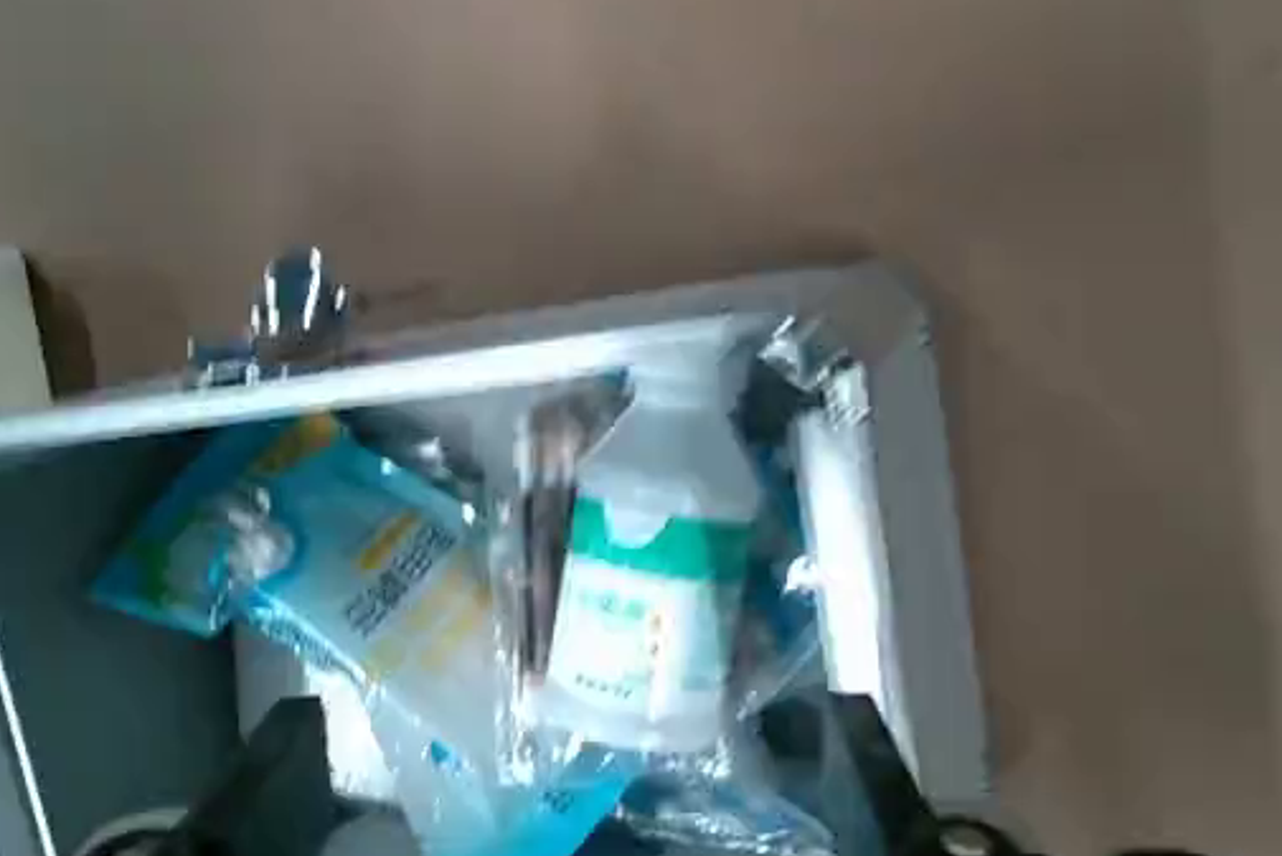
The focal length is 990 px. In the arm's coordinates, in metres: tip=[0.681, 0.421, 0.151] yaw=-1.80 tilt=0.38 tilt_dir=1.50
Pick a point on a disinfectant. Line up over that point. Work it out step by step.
Disinfectant: at (646, 590)
Where the gripper would land: (723, 554)
Gap right in the picture ≈ -0.015 m
Gap up in the picture ≈ -0.007 m
Picture right, in the arm's axes = (cos(yaw), sin(yaw)) = (cos(-1.80), sin(-1.80)) = (-0.227, -0.974)
Picture up, in the arm's axes = (-sin(yaw), cos(yaw)) = (0.974, -0.227)
Move = gap right × picture right + gap up × picture up = -0.015 × (-0.227, -0.974) + (-0.007) × (0.974, -0.227) = (-0.003, 0.016) m
Goal = tip + move = (0.681, 0.421) + (-0.003, 0.016) = (0.678, 0.437) m
Length of the move = √((-0.003)² + 0.016²) = 0.016 m
Lined up before moving (within 0.02 m)? 0.016 < 0.02, so yes
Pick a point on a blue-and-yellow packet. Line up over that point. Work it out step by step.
Blue-and-yellow packet: at (341, 565)
Where the gripper would land: (723, 554)
Gap right in the picture ≈ -0.122 m
Gap up in the picture ≈ -0.025 m
Picture right, in the arm's axes = (cos(yaw), sin(yaw)) = (cos(-1.80), sin(-1.80)) = (-0.227, -0.974)
Picture up, in the arm's axes = (-sin(yaw), cos(yaw)) = (0.974, -0.227)
Move = gap right × picture right + gap up × picture up = -0.122 × (-0.227, -0.974) + (-0.025) × (0.974, -0.227) = (0.003, 0.125) m
Goal = tip + move = (0.681, 0.421) + (0.003, 0.125) = (0.684, 0.546) m
Length of the move = √(0.003² + 0.125²) = 0.125 m
Lined up before moving (within 0.02 m)? 0.125 ≥ 0.02, so no
